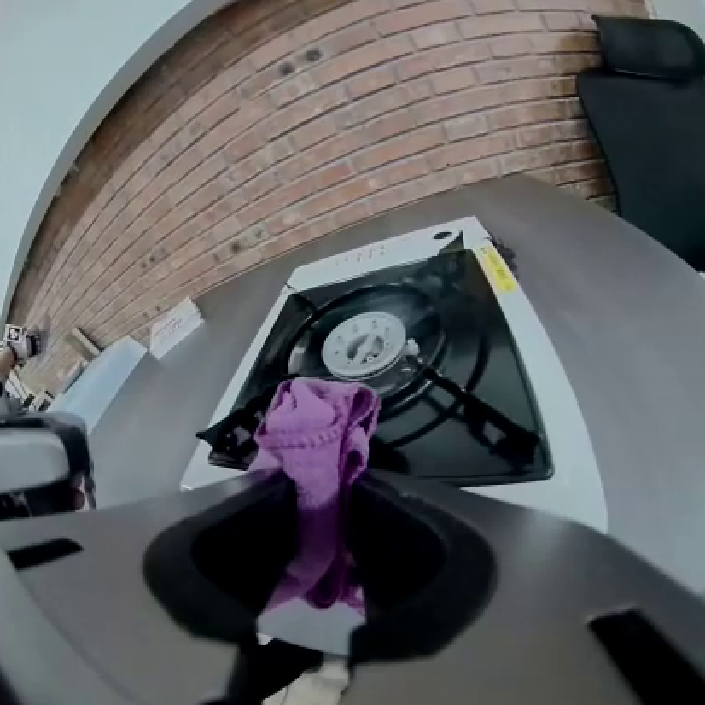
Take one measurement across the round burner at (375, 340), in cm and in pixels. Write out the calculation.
Real size ≈ 6.7 cm
Edge pixels: (324, 364), (404, 328)
Apparent size = √((404 − 324)² + (364 − 328)²) = 88 px
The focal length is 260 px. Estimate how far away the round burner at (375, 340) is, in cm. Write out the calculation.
Distance = focal length × real size ÷ apparent size = 260 × 6.7 ÷ 88 = 19.8 cm
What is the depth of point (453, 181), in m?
0.574
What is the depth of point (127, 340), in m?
1.140
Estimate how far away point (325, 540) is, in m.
0.091
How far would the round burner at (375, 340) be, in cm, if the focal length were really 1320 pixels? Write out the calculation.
Distance = focal length × real size ÷ apparent size = 1320 × 6.7 ÷ 88 = 100.5 cm
